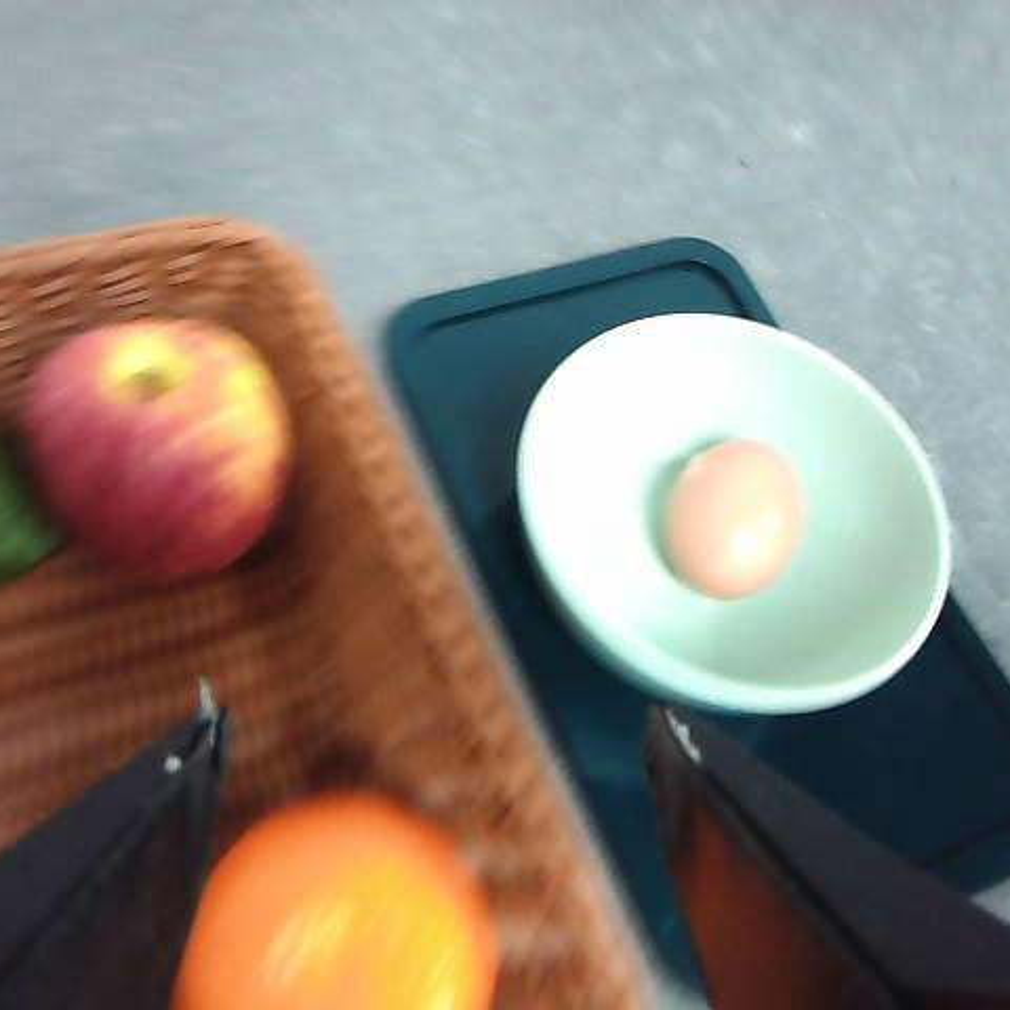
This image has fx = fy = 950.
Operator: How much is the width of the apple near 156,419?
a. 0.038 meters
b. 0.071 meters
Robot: b
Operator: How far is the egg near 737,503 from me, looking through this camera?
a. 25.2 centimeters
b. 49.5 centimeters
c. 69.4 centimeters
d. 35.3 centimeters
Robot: d
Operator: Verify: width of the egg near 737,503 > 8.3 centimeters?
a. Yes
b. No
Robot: b
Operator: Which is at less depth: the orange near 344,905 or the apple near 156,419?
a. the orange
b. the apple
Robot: a
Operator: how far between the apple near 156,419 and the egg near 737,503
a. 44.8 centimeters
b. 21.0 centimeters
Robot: b
